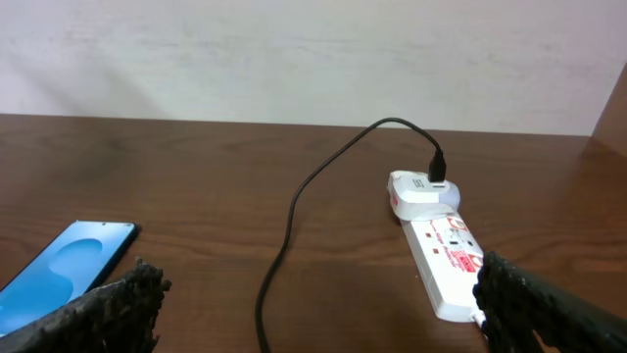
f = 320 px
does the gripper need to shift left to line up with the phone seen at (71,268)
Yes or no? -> yes
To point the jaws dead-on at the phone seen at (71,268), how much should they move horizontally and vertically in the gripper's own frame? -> left by 0.222 meters, then down by 0.127 meters
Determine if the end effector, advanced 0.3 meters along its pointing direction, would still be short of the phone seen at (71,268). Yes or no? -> no
